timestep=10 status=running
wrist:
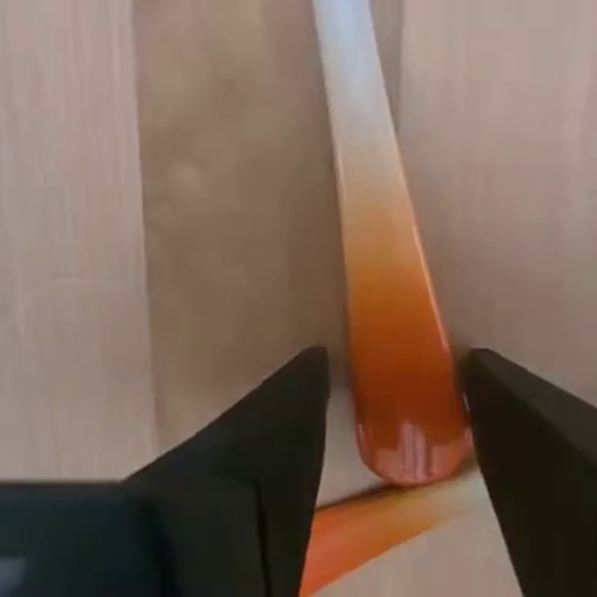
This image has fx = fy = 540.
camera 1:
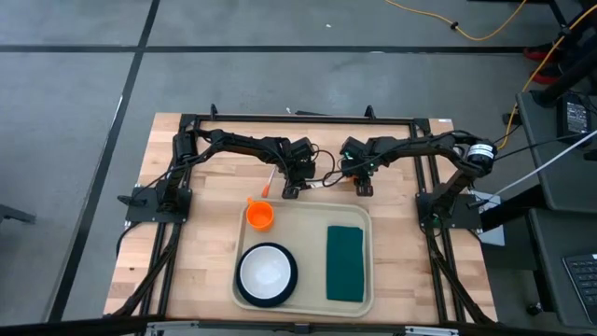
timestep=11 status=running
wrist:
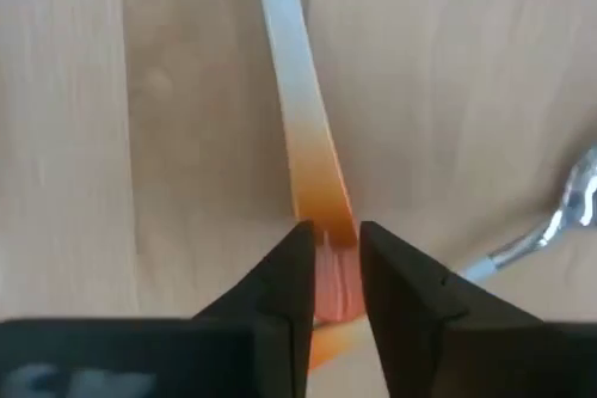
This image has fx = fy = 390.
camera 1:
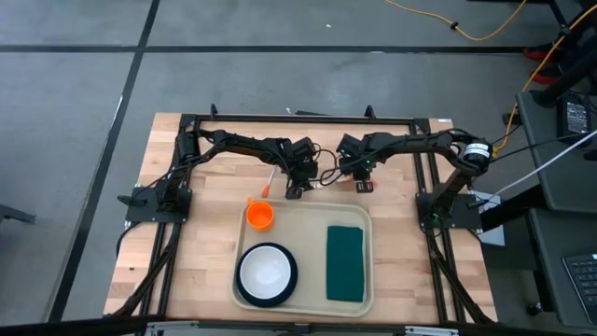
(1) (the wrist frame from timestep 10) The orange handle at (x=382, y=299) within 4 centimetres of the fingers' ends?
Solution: Yep.
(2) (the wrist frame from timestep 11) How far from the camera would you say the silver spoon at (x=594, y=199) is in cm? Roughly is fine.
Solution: 11
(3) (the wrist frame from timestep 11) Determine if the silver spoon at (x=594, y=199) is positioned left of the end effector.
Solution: Nope.
